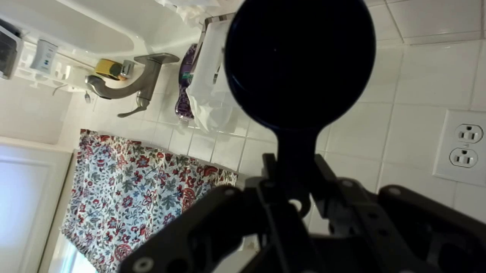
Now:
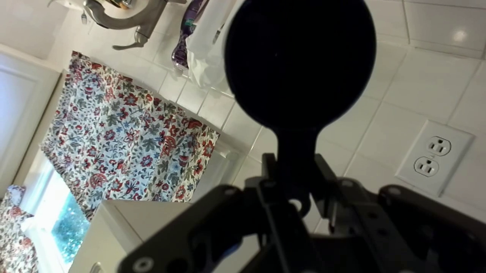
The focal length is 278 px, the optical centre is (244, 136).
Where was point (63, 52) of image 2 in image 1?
[72, 133]
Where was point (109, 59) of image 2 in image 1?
[116, 129]
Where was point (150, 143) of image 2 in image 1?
[169, 200]
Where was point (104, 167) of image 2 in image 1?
[127, 236]
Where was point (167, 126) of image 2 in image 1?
[183, 179]
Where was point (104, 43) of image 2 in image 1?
[109, 115]
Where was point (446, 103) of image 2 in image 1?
[461, 89]
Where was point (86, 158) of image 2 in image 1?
[108, 231]
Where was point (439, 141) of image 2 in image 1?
[468, 128]
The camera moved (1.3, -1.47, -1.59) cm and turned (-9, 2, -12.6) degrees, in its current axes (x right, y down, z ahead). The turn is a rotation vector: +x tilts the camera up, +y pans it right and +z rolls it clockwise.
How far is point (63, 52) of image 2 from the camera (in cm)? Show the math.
In image 1: (72, 133)
Lens distortion: small
With the camera's turn undone = (72, 133) rotated by (9, -2, 12.6) degrees = (64, 48)
Disparity in y = 48 − 52 = -4 px, too small to triangulate
Estimated depth ≈ 143.1 cm
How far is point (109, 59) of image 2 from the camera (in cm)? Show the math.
In image 1: (116, 129)
Lens distortion: small
With the camera's turn undone = (116, 129) rotated by (9, -2, 12.6) degrees = (110, 54)
Disparity in y = 54 − 59 = -5 px, too small to triangulate
Estimated depth ≈ 115.1 cm
